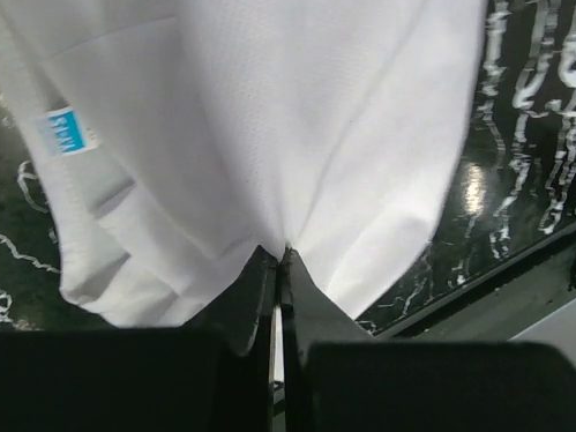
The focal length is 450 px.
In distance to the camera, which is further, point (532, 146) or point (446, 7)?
point (532, 146)

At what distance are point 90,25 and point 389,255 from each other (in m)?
0.196

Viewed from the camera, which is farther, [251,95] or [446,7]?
[446,7]

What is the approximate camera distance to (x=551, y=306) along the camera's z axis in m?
0.537

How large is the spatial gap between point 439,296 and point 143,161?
31.0cm

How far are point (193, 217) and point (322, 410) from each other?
20.2 centimetres

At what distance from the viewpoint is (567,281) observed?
51.3cm

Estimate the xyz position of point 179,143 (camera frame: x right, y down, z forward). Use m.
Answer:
(-0.050, -0.033, 0.205)

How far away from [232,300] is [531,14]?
0.268 metres

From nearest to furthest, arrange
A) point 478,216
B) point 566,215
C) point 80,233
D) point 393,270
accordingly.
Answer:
1. point 80,233
2. point 393,270
3. point 478,216
4. point 566,215

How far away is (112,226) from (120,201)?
14 mm

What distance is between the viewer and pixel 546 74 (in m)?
0.299

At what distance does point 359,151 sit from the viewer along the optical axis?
0.738 feet

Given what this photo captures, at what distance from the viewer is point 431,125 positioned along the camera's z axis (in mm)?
248

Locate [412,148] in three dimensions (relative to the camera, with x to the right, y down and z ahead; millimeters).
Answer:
(69, -37, 247)

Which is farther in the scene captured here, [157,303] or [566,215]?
[566,215]

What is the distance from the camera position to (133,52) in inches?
7.04

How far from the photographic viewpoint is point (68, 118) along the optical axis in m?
0.186

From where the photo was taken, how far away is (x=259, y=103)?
156 millimetres

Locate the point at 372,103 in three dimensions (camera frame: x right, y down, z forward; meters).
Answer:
(0.041, -0.055, 0.216)

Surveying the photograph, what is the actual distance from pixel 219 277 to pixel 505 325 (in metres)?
0.391

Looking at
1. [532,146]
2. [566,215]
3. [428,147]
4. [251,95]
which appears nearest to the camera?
[251,95]

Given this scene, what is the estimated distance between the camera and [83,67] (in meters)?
0.175
